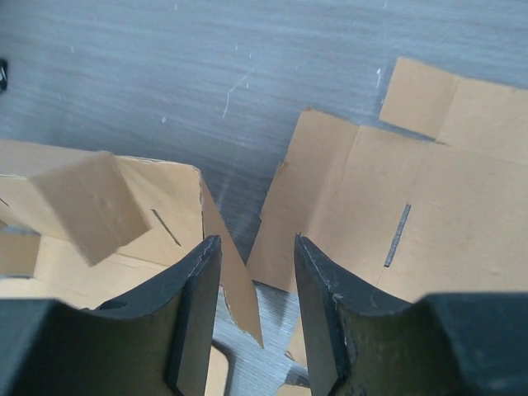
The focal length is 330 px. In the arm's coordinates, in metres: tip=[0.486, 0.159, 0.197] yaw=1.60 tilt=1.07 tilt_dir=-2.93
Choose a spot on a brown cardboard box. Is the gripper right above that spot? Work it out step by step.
Brown cardboard box: at (349, 181)
Where the gripper would land: (312, 248)
Error right in the picture ≈ 0.038 m
Error up in the picture ≈ 0.064 m
Picture right, in the arm's axes = (cos(yaw), sin(yaw)) = (cos(1.60), sin(1.60)) = (-0.029, 1.000)
Picture up, in the arm's axes = (-sin(yaw), cos(yaw)) = (-1.000, -0.029)
Move = error right * picture right + error up * picture up = 0.038 * (-0.029, 1.000) + 0.064 * (-1.000, -0.029) = (-0.065, 0.036) m
Target = tip + move = (0.486, 0.159) + (-0.065, 0.036) = (0.421, 0.195) m
Distance to move = sqrt((-0.065)^2 + 0.036^2) = 0.074 m
Lined up (within 0.02 m)? 0.074 >= 0.02, so no
